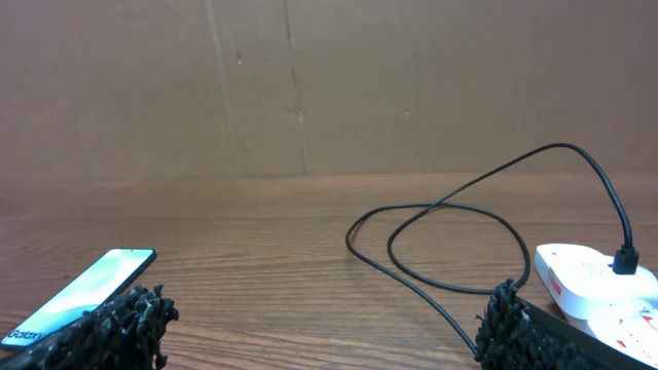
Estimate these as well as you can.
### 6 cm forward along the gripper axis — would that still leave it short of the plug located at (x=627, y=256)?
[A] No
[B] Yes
[B] Yes

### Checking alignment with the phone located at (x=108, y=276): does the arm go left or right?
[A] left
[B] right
[A] left

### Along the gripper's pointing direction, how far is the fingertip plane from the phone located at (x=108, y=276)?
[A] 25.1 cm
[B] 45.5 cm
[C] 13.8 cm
[A] 25.1 cm

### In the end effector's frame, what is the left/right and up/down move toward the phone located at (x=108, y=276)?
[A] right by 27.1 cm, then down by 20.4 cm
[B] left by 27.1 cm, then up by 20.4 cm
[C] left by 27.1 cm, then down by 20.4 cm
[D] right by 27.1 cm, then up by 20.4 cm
[C] left by 27.1 cm, then down by 20.4 cm

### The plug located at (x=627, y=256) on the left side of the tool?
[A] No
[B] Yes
[A] No

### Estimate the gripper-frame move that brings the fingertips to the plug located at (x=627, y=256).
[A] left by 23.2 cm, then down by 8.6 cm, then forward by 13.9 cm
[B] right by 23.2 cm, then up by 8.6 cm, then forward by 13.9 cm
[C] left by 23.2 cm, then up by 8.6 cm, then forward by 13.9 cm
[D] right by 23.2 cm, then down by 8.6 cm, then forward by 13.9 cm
[D] right by 23.2 cm, then down by 8.6 cm, then forward by 13.9 cm

